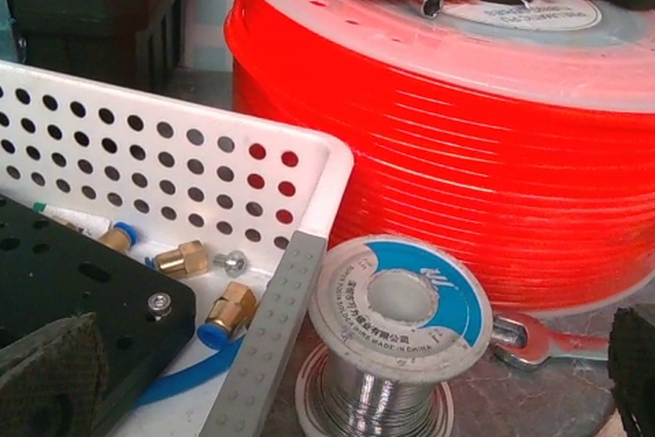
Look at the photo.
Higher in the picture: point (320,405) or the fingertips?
The fingertips.

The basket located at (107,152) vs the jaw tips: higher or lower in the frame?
Higher.

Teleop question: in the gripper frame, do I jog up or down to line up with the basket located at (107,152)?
Down.

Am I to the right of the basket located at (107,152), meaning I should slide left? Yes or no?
Yes.

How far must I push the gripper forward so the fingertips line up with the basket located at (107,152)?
15.4 centimetres.

